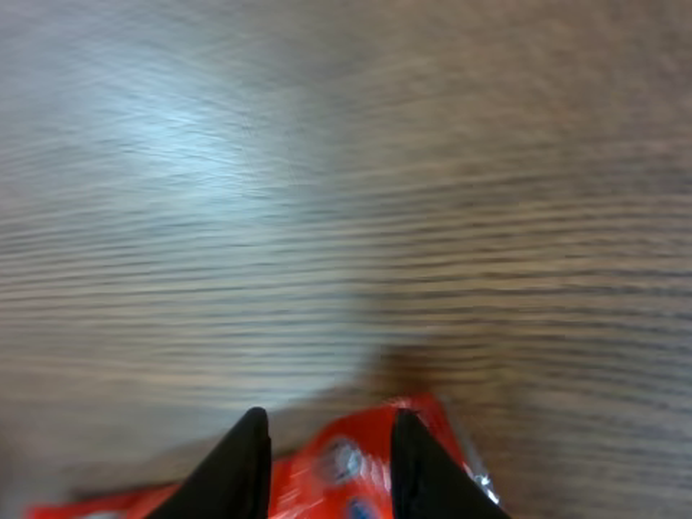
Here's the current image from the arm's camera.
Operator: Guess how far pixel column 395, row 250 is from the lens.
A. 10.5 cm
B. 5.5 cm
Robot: A
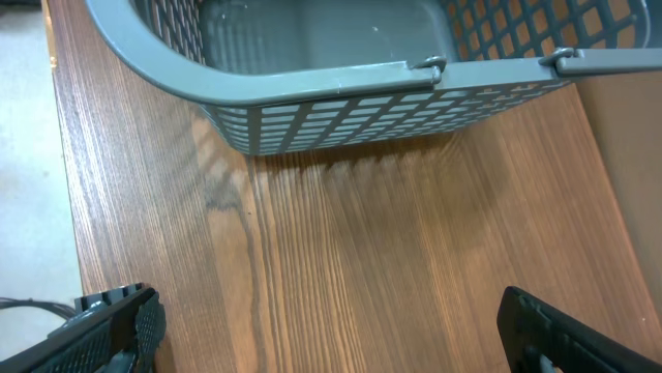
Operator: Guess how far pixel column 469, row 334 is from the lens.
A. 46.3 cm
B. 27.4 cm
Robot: A
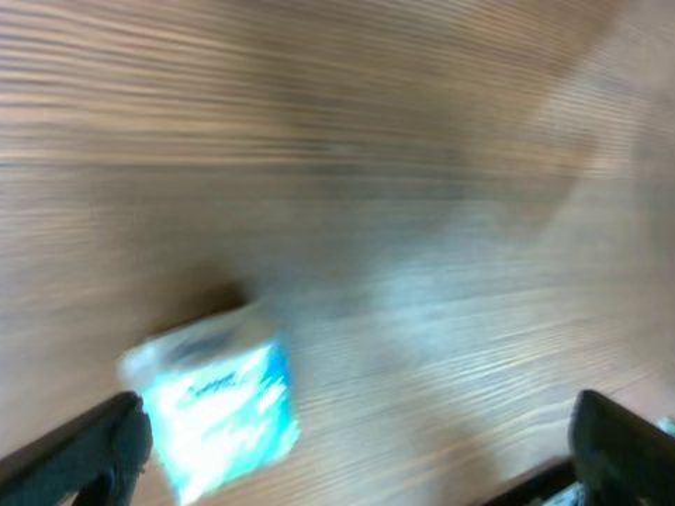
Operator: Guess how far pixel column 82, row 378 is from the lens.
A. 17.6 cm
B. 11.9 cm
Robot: A
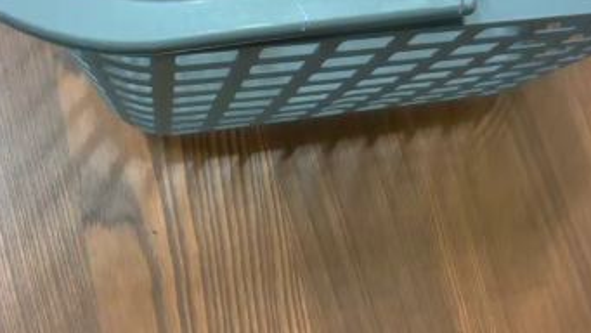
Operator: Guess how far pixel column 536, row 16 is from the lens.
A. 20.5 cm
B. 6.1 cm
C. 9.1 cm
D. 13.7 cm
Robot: A
